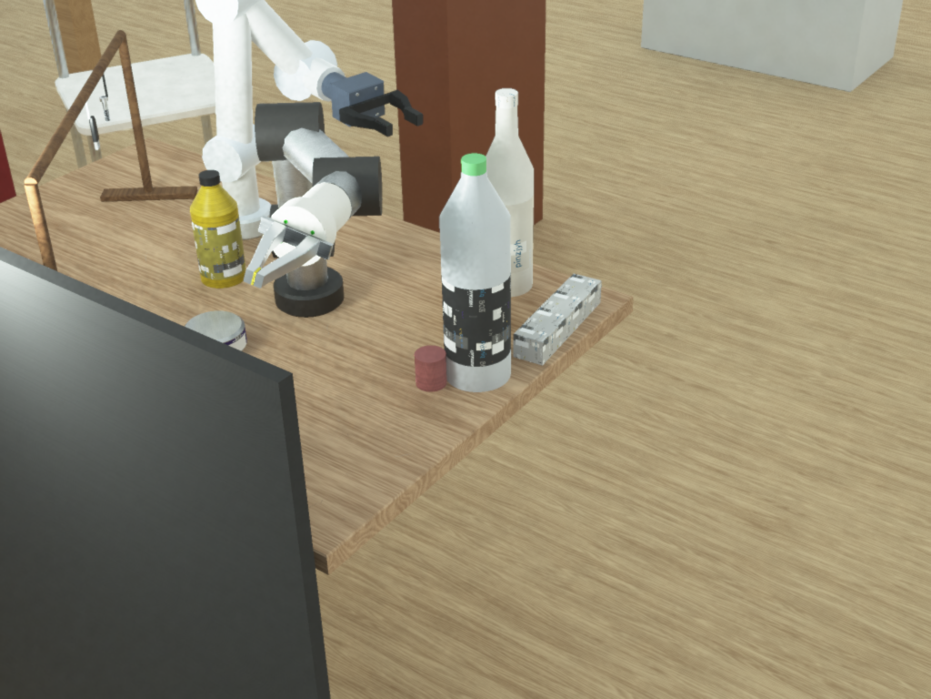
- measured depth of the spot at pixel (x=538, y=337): 1.65 metres
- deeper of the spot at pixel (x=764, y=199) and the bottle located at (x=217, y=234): The spot at pixel (x=764, y=199)
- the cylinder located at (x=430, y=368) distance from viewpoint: 1.60 metres
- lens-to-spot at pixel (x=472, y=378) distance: 1.60 metres
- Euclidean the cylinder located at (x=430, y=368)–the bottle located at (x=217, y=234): 0.42 metres
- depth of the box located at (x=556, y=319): 1.69 metres
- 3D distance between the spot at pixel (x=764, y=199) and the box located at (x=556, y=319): 2.27 metres
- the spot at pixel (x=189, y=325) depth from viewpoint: 1.70 metres
